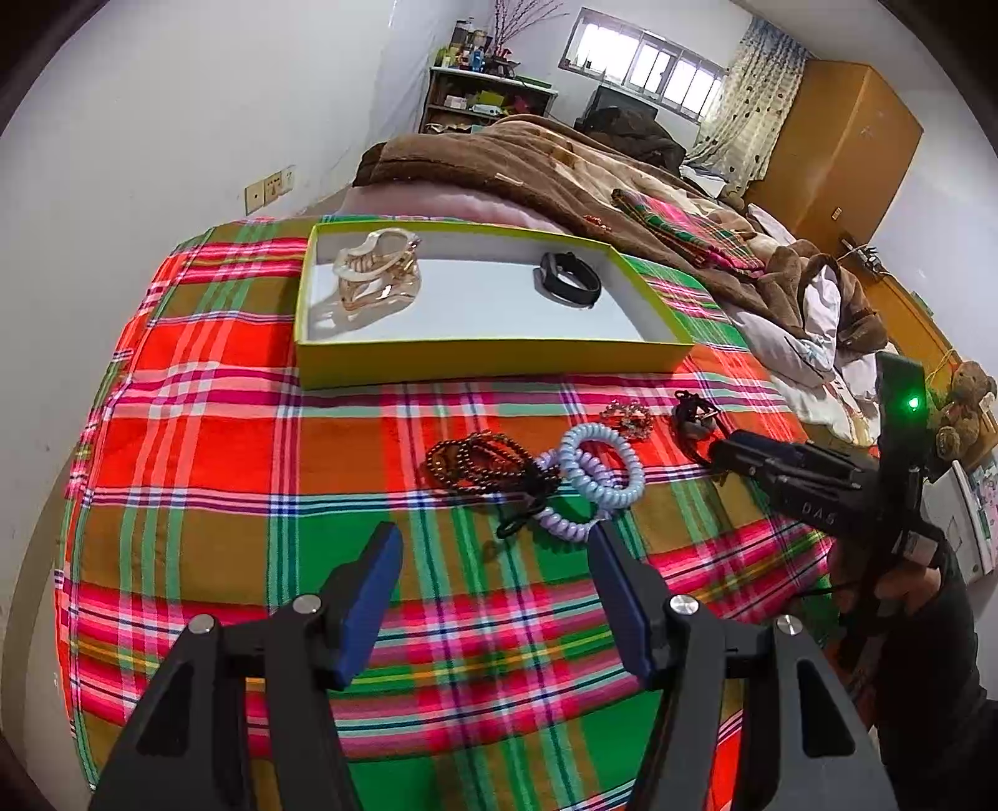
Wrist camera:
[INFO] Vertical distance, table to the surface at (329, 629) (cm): 8
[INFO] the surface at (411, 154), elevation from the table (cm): 2
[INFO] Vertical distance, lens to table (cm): 16
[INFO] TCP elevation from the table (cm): 4
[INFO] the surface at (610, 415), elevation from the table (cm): 0
